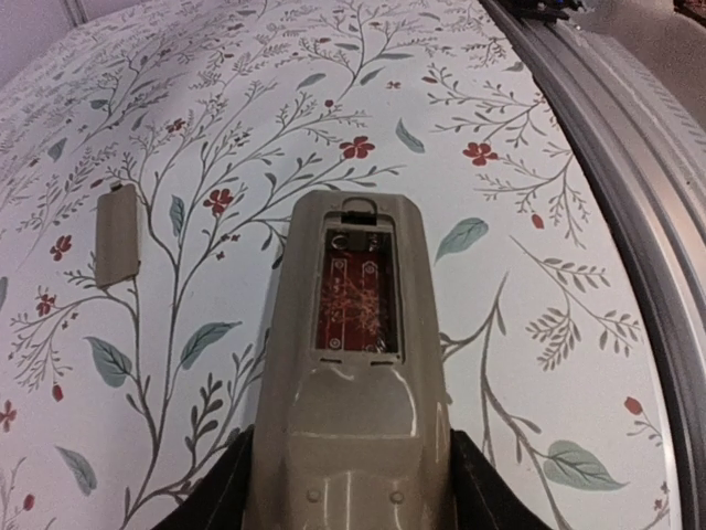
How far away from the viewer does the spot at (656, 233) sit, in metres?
0.143
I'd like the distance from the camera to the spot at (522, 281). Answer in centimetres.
13.5
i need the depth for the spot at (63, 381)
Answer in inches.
4.7
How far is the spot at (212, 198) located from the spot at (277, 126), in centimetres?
6.0
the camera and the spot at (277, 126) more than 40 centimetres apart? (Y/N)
N
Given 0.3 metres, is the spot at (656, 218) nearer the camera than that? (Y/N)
Y
